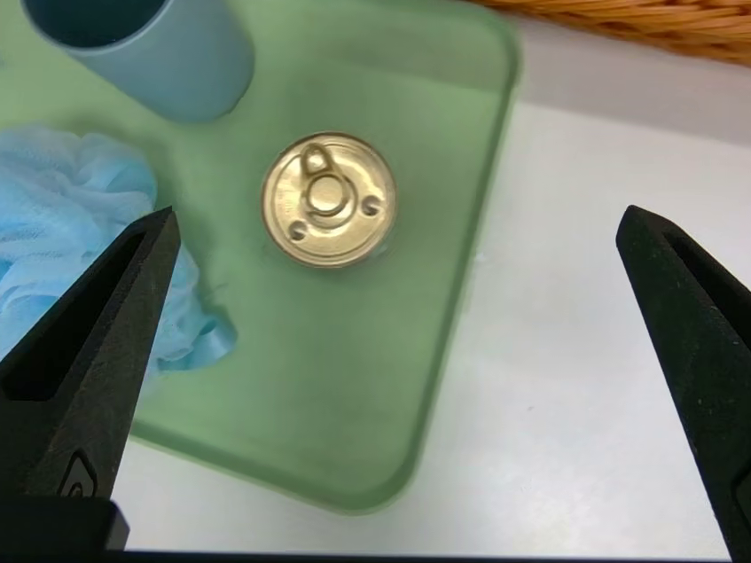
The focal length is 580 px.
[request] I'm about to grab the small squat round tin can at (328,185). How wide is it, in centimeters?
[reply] 6 cm wide.
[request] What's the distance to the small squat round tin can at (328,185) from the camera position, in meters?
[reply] That's 0.28 m.
